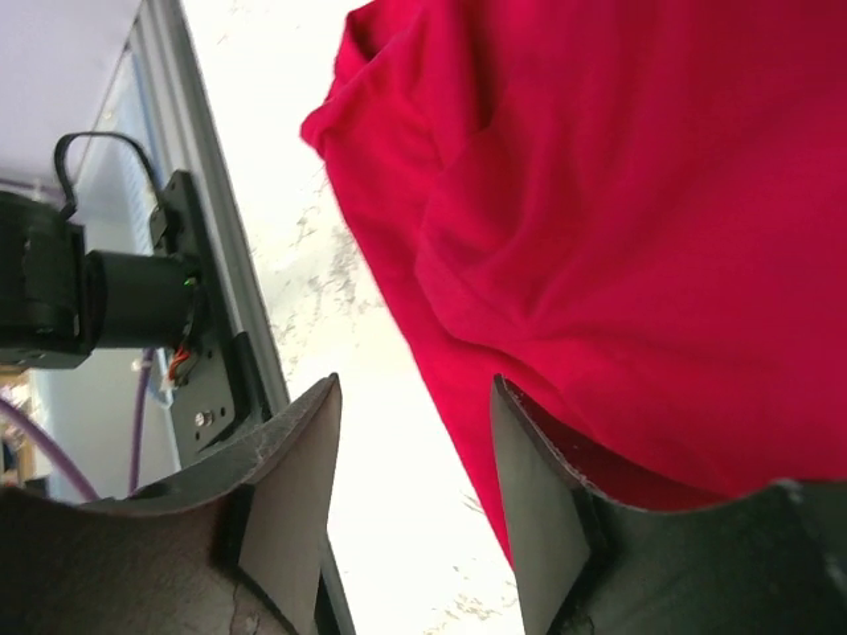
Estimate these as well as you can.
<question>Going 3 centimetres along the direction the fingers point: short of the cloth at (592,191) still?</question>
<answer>yes</answer>
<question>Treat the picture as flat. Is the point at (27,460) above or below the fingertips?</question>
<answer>In the picture, the point at (27,460) is below the fingertips.</answer>
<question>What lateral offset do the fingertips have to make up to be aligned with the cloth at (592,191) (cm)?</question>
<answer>Just about 5.8 centimetres right.</answer>
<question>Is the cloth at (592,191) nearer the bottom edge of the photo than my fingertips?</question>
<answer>No.</answer>
